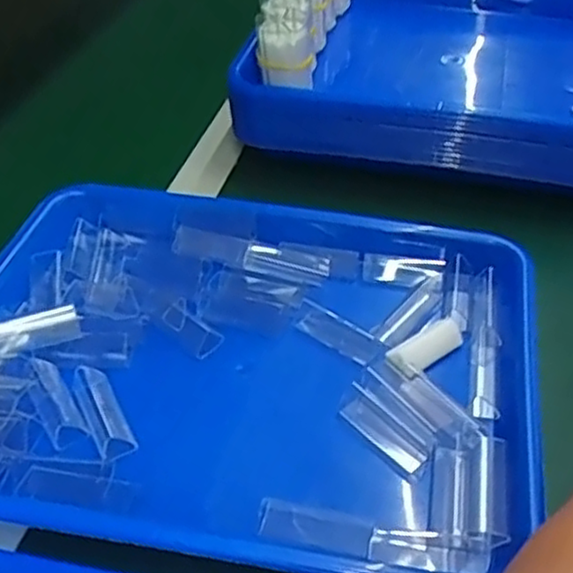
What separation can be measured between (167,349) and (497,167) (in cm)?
27.0

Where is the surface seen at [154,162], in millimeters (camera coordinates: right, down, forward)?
(-272, -257, 1497)

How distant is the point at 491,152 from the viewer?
503 millimetres

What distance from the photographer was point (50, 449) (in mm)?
376

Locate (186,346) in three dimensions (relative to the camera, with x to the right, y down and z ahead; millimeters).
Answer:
(-59, 36, 426)

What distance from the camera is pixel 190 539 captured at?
0.318 metres

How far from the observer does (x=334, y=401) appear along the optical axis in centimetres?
39.5

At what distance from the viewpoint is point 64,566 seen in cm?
30.9

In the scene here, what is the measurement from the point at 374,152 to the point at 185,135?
96.4 centimetres

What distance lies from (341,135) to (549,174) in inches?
6.09

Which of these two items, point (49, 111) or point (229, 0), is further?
point (49, 111)

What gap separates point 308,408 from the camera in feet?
1.298

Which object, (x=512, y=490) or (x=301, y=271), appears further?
(x=301, y=271)

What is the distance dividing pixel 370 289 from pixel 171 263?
13.2 centimetres

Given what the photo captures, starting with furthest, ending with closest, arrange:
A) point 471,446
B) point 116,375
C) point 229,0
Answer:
point 229,0
point 116,375
point 471,446

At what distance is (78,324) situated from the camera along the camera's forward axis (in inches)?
16.13

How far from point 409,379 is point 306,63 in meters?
0.261

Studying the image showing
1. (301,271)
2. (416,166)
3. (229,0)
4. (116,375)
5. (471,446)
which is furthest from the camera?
(229,0)

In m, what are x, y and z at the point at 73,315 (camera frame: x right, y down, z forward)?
(-0.120, 0.016, 0.412)

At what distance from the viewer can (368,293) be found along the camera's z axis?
0.461 metres

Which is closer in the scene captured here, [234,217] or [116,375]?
[116,375]

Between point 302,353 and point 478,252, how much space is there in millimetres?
136

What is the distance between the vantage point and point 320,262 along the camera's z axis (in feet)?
1.538
